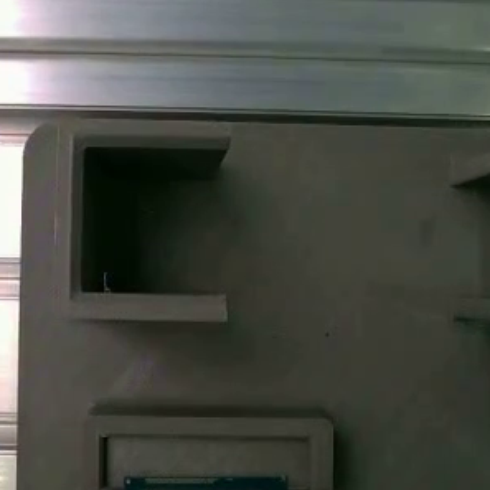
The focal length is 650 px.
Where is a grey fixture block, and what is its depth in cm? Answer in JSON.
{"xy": [136, 441], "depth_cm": 15.3}
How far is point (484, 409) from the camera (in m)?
0.163
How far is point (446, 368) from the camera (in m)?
0.163
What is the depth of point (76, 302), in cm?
12.3
